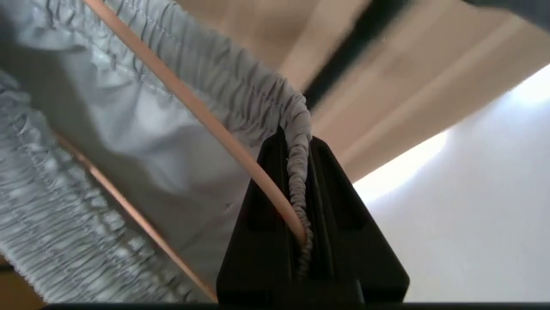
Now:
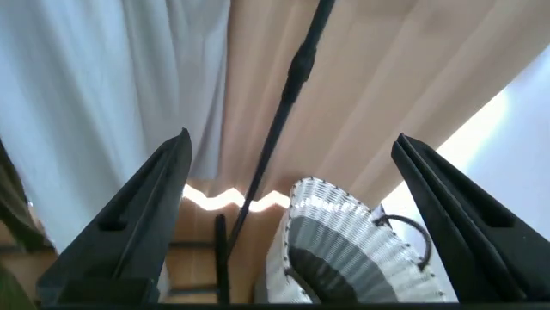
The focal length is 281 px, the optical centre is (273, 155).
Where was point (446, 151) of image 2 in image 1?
[391, 170]
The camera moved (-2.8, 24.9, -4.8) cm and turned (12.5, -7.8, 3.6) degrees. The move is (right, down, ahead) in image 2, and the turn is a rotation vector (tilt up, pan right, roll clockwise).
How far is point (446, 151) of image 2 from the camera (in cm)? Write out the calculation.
Match in image 1: (391, 170)
Lens distortion: small
With the camera's turn undone = (391, 170) rotated by (-12.5, 7.8, -3.6) degrees = (447, 227)
Shift in y = 227 - 151 = 76 px
Pixels from centre = 227 - 155 = 72 px
Depth = (focal length * move down - pixels from centre * move ahead) / shift = (281 * 24.9 - 72 * (-4.8)) / 76 = (6996.9 - (-345.6)) / 76 = 7342.5 / 76 = 96.6 cm
